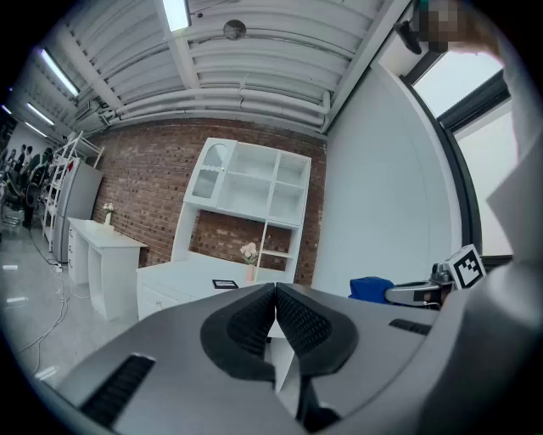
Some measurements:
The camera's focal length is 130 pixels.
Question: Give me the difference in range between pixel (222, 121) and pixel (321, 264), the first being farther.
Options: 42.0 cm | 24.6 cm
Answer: 24.6 cm

